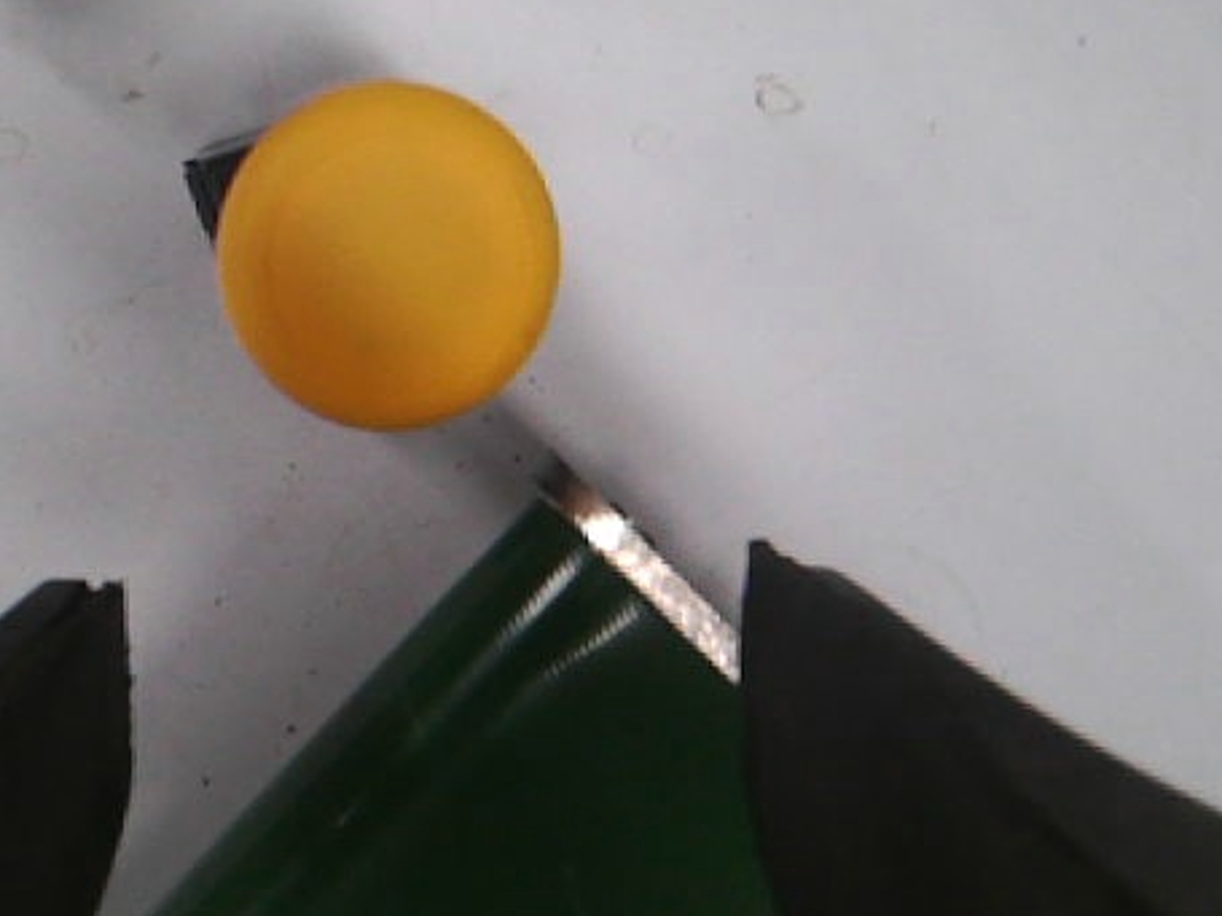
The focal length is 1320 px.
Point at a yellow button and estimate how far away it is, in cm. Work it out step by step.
Pixel: (390, 243)
Opposite edges: (388, 84), (388, 428)
Span in pixels = 428 - 84 = 344 px
Physical span ~ 3.9 cm
Depth = focal length * physical span / span in pixels = 1320 * 3.9 / 344 = 15.0 cm
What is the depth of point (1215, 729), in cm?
27.6
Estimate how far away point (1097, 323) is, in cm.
25.4
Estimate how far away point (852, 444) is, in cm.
24.8
